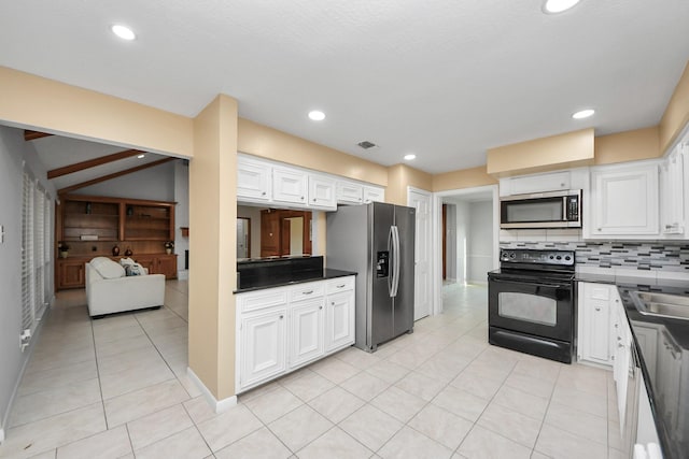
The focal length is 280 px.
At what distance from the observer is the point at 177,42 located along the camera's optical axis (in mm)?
1625

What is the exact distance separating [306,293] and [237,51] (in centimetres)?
205

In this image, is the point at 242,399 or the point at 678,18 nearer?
the point at 678,18

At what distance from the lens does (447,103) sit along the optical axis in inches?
94.1

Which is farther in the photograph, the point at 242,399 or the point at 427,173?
the point at 427,173

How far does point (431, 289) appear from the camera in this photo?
15.5ft

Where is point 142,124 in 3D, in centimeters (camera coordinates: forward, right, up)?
(231, -165, 86)

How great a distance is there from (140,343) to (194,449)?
91.0 inches

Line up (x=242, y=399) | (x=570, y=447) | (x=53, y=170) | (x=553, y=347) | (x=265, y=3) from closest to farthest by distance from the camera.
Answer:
(x=265, y=3), (x=570, y=447), (x=242, y=399), (x=553, y=347), (x=53, y=170)

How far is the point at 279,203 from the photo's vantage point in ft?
9.75

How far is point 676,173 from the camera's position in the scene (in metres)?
2.23

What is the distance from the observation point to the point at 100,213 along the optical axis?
7.20m

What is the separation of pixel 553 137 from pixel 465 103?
1429 mm

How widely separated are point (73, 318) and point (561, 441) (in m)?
6.14

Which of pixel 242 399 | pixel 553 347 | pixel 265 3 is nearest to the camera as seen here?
pixel 265 3

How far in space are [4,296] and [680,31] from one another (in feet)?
15.0

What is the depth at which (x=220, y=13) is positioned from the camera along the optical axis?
4.65 ft

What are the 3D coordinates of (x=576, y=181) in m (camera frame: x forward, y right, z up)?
(3.17, 2.60, 0.54)

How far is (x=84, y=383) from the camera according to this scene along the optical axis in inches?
99.8

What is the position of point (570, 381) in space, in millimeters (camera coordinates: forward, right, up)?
(2605, 2079, -1399)

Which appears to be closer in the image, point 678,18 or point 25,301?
point 678,18

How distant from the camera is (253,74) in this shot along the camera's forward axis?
6.52 ft

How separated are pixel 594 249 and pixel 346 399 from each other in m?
3.32
